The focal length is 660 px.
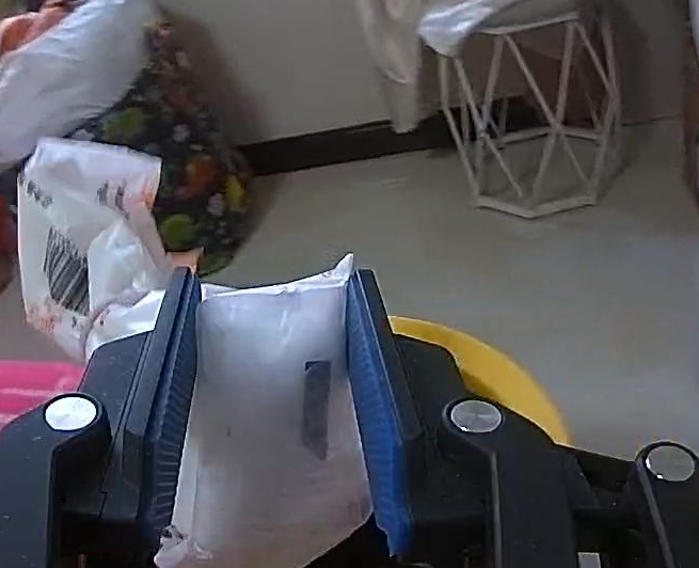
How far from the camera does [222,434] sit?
127 mm

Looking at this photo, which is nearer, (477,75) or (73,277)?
(73,277)

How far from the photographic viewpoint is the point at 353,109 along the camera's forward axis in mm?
1535

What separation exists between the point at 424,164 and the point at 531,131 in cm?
27.0

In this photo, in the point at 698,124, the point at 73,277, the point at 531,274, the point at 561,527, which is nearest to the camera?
the point at 561,527

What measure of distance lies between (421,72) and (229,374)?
1.234m

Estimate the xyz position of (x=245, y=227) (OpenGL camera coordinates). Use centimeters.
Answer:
(-24.5, 13.1, -153.8)

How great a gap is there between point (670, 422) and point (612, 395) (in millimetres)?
106

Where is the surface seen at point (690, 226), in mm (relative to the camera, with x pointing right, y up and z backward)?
(647, 73, -1121)

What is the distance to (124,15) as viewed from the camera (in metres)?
1.157

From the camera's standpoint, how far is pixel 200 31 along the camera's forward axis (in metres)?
1.449

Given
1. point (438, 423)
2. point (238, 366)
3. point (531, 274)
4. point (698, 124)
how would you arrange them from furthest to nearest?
point (531, 274) > point (698, 124) > point (238, 366) > point (438, 423)

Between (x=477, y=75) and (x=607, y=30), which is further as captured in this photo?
(x=477, y=75)

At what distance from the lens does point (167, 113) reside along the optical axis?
1.236 meters

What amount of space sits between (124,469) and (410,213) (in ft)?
4.467

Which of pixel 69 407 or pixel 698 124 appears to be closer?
pixel 69 407

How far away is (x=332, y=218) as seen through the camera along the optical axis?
4.843 ft

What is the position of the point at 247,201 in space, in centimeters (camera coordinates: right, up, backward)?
(-23.8, 19.2, -150.7)

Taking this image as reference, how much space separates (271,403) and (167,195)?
4.000 ft

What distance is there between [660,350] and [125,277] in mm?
959

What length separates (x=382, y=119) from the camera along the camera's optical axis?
1539mm

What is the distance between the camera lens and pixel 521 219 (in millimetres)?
1291

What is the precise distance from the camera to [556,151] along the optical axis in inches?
53.24
